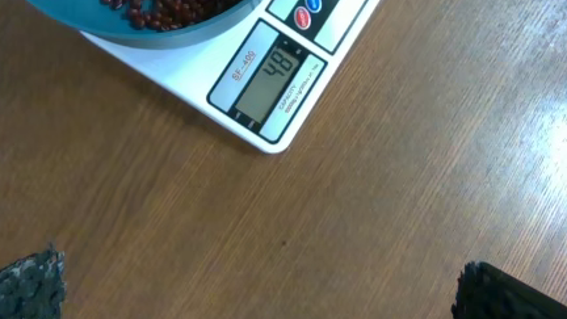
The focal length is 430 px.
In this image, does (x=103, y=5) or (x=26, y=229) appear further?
(x=26, y=229)

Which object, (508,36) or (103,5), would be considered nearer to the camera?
(103,5)

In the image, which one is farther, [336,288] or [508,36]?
[508,36]

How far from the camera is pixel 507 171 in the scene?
30.5cm

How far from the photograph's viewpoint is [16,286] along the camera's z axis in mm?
79

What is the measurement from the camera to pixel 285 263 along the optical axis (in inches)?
11.44

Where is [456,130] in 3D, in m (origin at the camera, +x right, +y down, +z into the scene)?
(0.122, -0.021, 0.306)

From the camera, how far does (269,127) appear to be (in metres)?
0.281

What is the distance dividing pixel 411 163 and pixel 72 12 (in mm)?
240

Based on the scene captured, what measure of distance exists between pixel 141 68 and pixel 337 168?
149 millimetres

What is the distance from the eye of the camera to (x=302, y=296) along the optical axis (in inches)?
11.39

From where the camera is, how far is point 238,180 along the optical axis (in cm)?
29.4

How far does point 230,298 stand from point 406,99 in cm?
18.3

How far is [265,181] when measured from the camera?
29.5 cm

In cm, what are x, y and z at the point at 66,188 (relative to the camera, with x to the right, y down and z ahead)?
(-14.9, 2.0, 28.7)

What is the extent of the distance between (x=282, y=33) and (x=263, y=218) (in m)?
0.126

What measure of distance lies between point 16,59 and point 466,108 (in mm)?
326

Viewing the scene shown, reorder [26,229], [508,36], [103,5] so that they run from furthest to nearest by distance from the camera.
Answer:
[508,36] > [26,229] > [103,5]

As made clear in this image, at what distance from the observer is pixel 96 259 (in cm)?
28.4

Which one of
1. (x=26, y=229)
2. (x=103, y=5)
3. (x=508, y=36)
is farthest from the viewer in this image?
(x=508, y=36)

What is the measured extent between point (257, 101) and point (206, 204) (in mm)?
78

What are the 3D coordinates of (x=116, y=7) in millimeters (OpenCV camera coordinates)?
(-106, -96, 258)

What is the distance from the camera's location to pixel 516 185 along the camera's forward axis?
0.304m
